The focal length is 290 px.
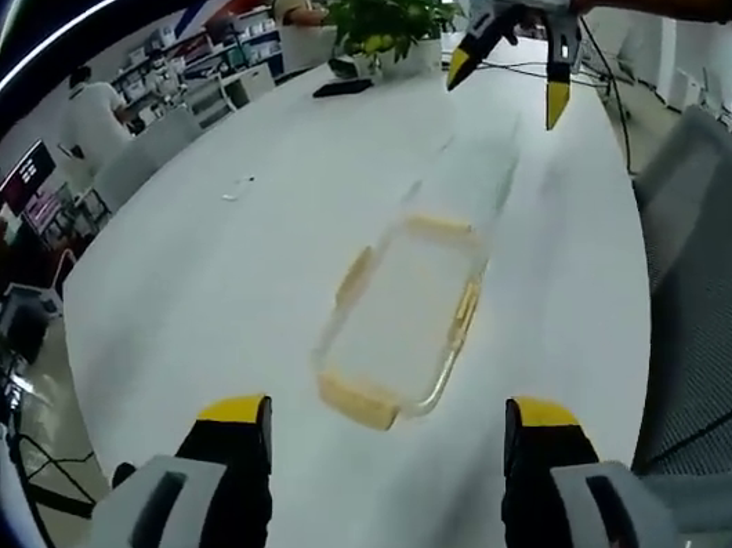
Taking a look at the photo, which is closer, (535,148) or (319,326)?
(319,326)

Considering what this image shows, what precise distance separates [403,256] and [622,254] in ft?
0.778

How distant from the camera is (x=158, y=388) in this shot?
0.249 metres

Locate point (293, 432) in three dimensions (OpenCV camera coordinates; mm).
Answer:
(-59, 123, 200)

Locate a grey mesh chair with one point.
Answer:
[727,282]

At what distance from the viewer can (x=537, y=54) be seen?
2.542 feet

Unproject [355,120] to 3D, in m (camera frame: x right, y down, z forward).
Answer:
(-0.025, -0.304, 0.526)

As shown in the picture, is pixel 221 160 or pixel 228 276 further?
pixel 221 160

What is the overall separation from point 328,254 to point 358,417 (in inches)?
6.68

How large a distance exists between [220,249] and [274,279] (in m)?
0.124

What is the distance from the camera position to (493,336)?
21.1cm

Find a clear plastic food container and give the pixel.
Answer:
(403, 316)

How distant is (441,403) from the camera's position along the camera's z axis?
191mm

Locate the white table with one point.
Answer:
[229, 282]

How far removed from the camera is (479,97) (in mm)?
508

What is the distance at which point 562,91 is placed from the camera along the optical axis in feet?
0.608

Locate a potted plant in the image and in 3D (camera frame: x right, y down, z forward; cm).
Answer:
(388, 22), at (4.2, -64.9, 54.8)

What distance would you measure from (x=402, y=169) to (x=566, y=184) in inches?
8.78

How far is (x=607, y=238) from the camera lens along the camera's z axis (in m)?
0.233

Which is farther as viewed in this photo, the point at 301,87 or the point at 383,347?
the point at 301,87

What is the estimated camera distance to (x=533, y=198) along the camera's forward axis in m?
0.292
